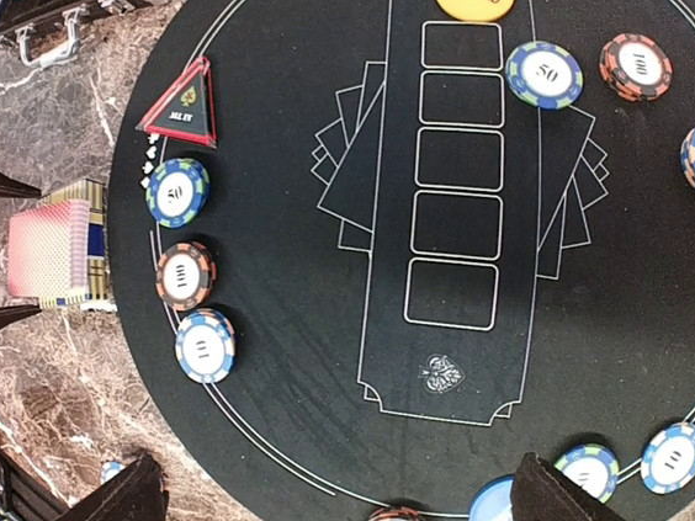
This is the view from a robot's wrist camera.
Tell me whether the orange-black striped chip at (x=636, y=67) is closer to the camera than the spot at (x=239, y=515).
Yes
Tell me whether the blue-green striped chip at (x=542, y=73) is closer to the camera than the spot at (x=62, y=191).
Yes
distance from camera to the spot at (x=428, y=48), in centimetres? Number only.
22.1
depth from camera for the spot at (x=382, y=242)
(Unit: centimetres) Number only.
22.1
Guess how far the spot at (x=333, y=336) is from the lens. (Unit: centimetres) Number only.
22.4
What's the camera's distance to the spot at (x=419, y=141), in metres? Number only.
0.219
